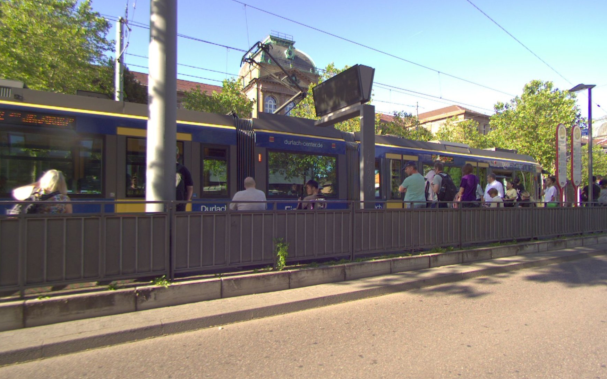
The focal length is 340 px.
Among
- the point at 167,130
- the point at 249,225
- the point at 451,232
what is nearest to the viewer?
the point at 167,130

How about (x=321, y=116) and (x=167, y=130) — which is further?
(x=321, y=116)

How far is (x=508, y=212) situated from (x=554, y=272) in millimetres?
1843

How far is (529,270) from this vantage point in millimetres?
6752

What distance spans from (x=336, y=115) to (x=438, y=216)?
9.28ft

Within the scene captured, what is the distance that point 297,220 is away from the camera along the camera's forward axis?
5128mm

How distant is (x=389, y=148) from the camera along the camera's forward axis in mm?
11207

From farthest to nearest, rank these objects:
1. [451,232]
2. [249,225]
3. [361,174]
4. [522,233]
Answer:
[522,233] > [451,232] > [361,174] > [249,225]

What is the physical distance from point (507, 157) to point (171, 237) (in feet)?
49.9

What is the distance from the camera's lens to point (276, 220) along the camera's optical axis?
494 centimetres

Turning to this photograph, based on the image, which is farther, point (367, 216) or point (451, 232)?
point (451, 232)

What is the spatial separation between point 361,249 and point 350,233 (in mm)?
333

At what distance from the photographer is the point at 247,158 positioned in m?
8.68

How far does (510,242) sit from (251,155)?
6.42 metres

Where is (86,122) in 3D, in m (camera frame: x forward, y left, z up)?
(6.82, 4.38, 1.29)

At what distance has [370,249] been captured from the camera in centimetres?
586

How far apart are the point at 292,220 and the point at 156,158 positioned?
203 centimetres

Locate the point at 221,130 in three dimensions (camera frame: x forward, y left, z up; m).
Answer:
(8.27, 2.00, 1.38)

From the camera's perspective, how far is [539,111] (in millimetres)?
31386

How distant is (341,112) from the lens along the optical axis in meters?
6.91

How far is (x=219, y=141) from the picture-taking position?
8.23 metres

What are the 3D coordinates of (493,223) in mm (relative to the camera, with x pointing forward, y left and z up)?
(7779, -4293, -749)

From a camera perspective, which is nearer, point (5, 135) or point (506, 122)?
point (5, 135)
